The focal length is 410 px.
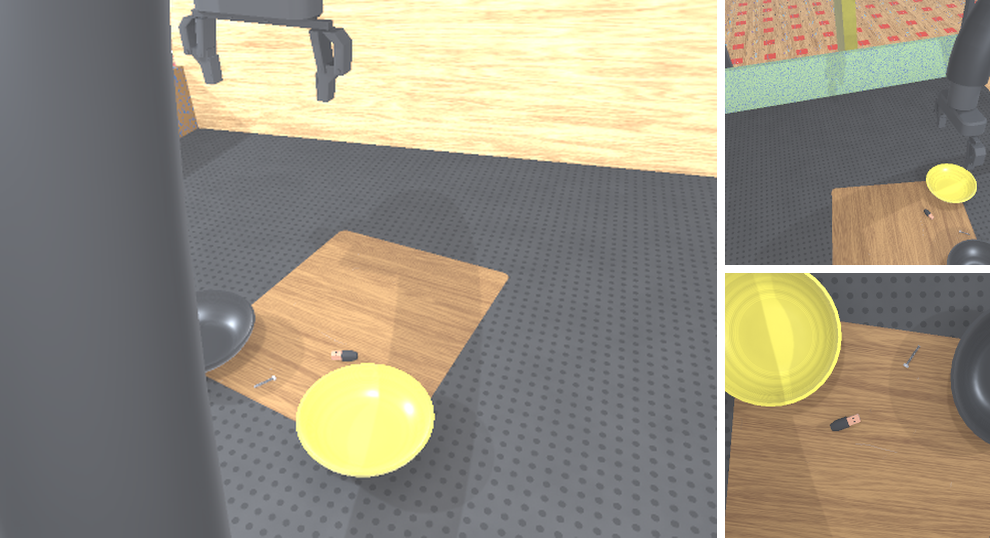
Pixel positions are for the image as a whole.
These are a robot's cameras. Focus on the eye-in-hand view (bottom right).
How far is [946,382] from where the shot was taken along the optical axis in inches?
16.10

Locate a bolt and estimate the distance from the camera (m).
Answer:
(911, 357), 0.404 m

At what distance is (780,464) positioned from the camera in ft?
1.405

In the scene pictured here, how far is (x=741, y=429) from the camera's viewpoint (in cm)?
42.6

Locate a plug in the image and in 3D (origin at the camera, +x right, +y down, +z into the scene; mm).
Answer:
(844,422), at (-12, 17, 407)

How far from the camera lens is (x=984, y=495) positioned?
42.1cm

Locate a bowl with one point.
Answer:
(766,331)

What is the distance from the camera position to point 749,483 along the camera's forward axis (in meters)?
0.432

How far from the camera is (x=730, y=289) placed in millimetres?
393
